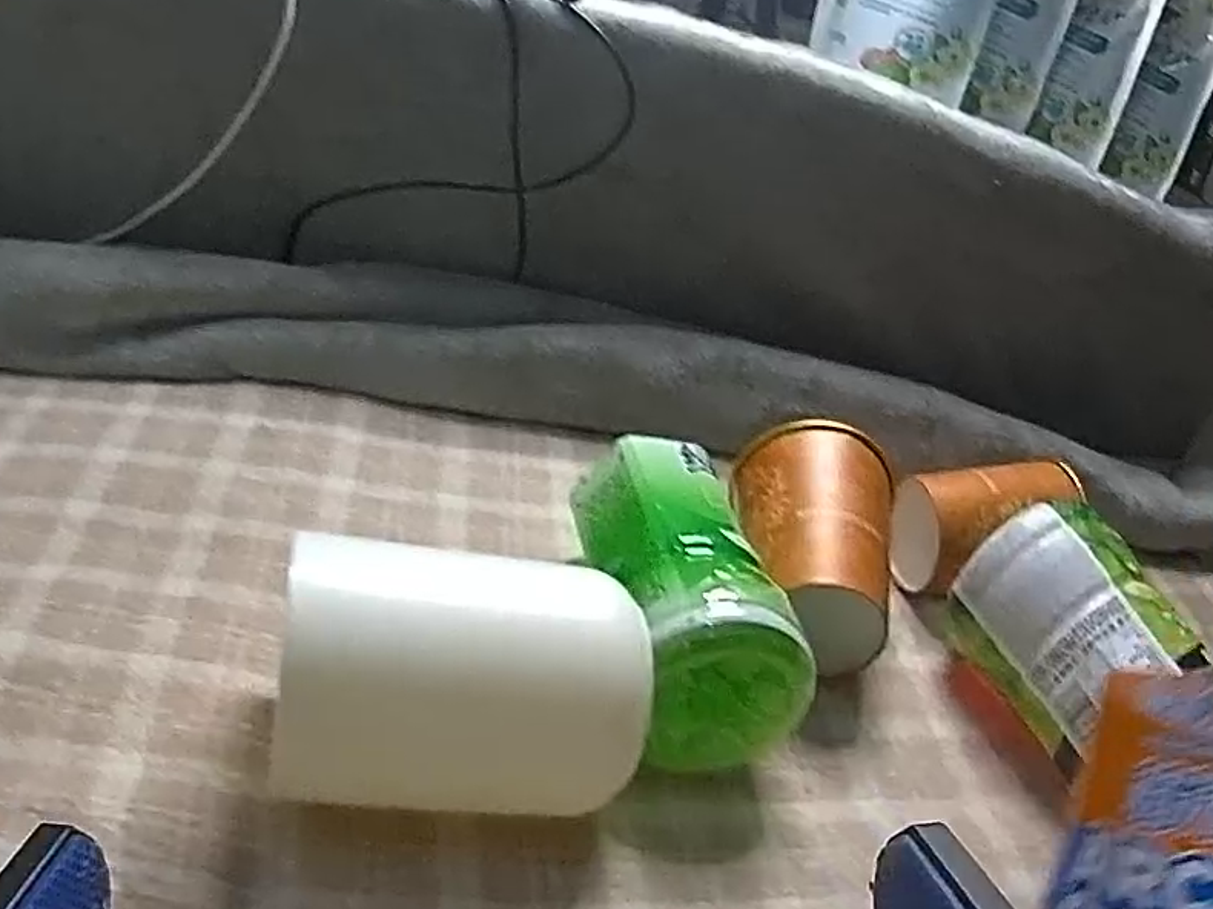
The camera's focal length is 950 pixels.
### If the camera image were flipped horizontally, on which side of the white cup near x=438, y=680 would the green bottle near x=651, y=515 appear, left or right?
Left.

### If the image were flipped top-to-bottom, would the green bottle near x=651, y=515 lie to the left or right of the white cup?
Right.

